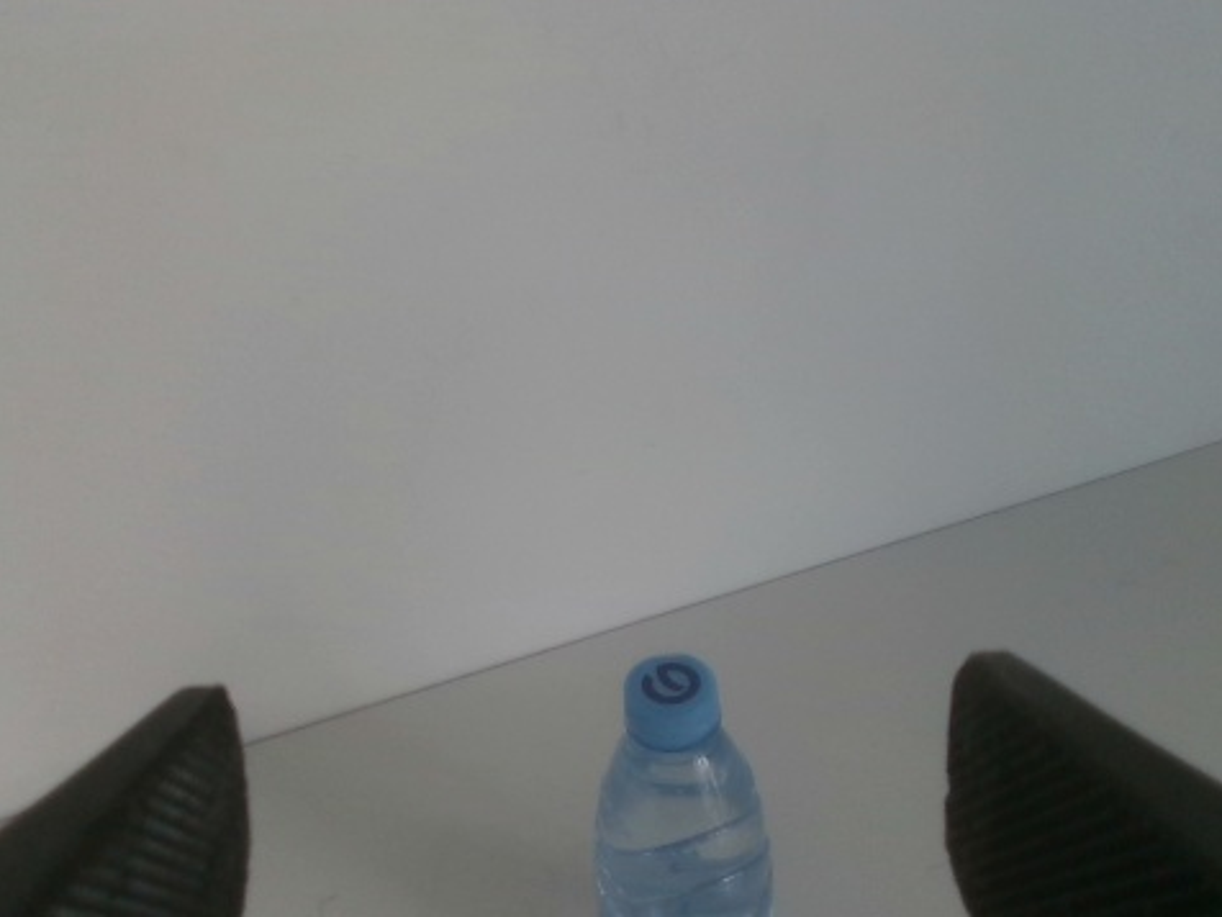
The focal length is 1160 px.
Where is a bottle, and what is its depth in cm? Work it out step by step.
Pixel: (684, 861)
Edges: (604, 786), (753, 786)
Apparent span = 753 - 604 = 149 px
True span ≈ 5.5 cm
Distance from the camera = focal length * true span / apparent span = 1160 * 5.5 / 149 = 42.8 cm
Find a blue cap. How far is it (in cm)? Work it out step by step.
Pixel: (671, 694)
Edges: (625, 702), (717, 702)
Apparent span = 717 - 625 = 92 px
True span ≈ 3.1 cm
Distance from the camera = focal length * true span / apparent span = 1160 * 3.1 / 92 = 39.1 cm
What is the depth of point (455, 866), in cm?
52.0
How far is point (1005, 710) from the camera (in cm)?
10.5
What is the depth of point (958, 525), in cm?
70.4
